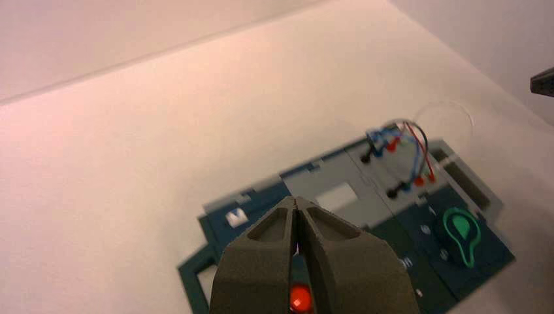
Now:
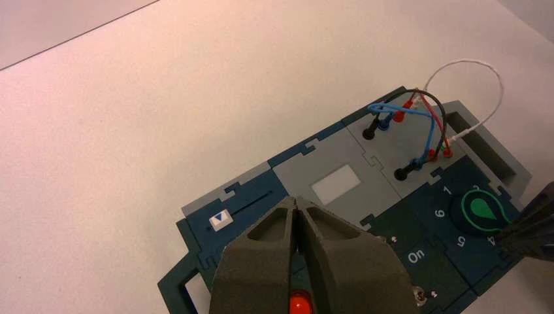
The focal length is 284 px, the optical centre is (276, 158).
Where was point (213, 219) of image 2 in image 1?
[230, 217]
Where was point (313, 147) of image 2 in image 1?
[319, 166]
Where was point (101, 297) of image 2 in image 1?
[114, 290]
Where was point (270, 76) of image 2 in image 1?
[281, 109]
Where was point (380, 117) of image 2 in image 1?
[375, 144]
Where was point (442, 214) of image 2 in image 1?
[427, 228]
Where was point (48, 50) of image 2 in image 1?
[91, 73]
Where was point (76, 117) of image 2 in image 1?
[109, 129]
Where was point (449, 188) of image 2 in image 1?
[433, 208]
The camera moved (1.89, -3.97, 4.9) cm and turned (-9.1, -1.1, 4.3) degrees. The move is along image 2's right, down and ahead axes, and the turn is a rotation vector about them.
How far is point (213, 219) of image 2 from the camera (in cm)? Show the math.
Match in image 1: (230, 217)
Lens distortion: small
Without the rotation = (230, 217) rotated by (9.1, 1.1, -4.3) degrees = (239, 174)
Shift in y = 174 - 219 = -45 px
Pixels from centre = 174 - 158 = 16 px
Depth = (focal length * move down - pixels from centre * move ahead) / shift = (284 * (-3.97) - 16 * 4.9) / (-45) = (-1127.48 - 78.4) / (-45) = -1205.88 / (-45) = 26.8 cm
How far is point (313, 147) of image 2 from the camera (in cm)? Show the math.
Match in image 1: (319, 166)
Lens distortion: small
Without the rotation = (319, 166) rotated by (9.1, 1.1, -4.3) degrees = (324, 117)
Shift in y = 117 - 147 = -30 px
Pixels from centre = 117 - 158 = -41 px
Depth = (focal length * move down - pixels from centre * move ahead) / shift = (284 * (-3.97) - (-41) * 4.9) / (-30) = (-1127.48 - (-200.9)) / (-30) = -926.58 / (-30) = 30.9 cm
